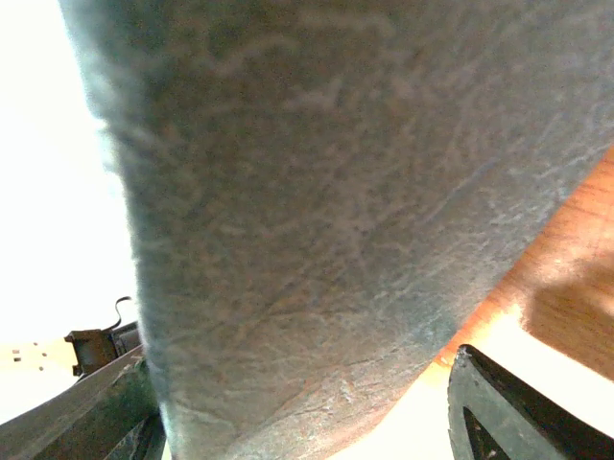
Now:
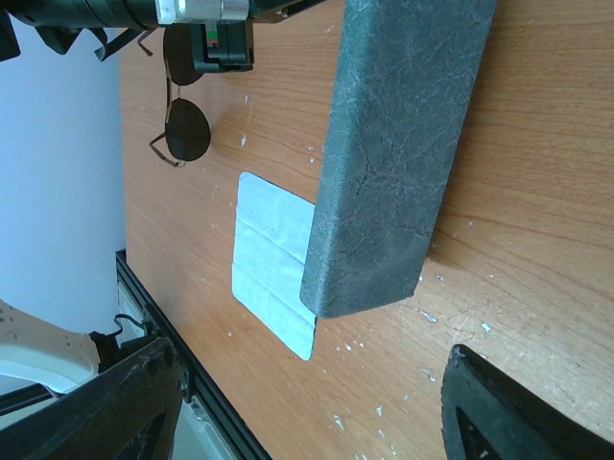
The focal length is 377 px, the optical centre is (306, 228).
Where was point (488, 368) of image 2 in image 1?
on the gripper
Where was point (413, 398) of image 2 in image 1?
out of view
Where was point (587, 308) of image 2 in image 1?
out of view
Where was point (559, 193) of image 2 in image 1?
out of view
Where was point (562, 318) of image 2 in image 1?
out of view
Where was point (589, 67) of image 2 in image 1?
out of view
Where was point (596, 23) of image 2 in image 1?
out of view
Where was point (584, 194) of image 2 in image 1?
out of view
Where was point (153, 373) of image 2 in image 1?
on the gripper
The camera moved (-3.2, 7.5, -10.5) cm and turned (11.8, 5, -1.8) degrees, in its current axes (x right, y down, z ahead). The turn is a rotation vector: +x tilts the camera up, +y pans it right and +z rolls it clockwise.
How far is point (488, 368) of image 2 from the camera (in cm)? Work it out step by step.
Same point in image 1: it moves with the camera, so can't triangulate
Estimated depth ~ 7.7 cm
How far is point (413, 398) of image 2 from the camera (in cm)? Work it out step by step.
Same point in image 1: out of view, so can't triangulate
Estimated depth ~ 24.3 cm
